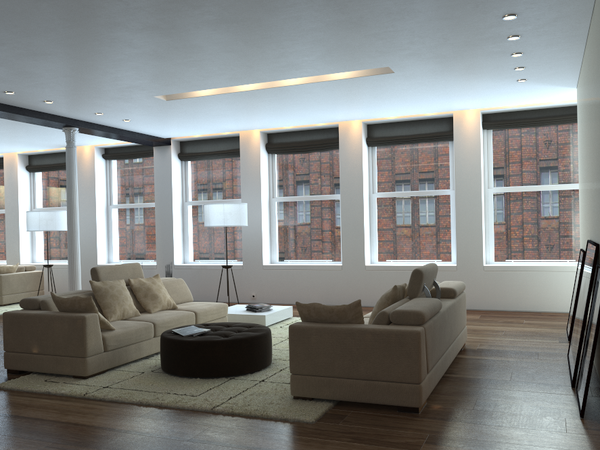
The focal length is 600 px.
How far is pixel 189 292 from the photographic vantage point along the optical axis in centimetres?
781

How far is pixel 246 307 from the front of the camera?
8257 mm

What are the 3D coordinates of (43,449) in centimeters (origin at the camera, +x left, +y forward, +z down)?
(157, 366, 138)

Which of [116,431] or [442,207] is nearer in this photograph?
[116,431]

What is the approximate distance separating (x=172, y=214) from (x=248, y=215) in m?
1.59

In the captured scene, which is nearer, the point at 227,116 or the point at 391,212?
the point at 227,116

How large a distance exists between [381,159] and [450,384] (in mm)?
5606

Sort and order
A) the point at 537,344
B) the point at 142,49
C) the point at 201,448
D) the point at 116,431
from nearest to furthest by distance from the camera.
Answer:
the point at 201,448 < the point at 116,431 < the point at 142,49 < the point at 537,344

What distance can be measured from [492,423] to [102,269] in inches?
174

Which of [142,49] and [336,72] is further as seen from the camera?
[336,72]

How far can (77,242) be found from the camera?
9028 mm

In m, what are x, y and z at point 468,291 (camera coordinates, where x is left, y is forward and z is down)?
(-2.56, 9.09, 1.01)

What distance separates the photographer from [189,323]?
6.79 meters

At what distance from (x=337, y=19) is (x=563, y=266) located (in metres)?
5.57

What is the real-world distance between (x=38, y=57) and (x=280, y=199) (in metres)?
5.50

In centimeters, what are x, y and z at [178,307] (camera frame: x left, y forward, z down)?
(145, 720, 99)

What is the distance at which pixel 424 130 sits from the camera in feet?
31.6

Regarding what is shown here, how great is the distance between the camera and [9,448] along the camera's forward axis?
3.69 meters

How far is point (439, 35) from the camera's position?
535 centimetres

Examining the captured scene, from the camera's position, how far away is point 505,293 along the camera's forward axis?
350 inches

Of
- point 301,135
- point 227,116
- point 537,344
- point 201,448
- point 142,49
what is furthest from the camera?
point 301,135

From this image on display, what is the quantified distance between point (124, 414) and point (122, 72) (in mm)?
3630

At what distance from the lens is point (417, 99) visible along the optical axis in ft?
26.4
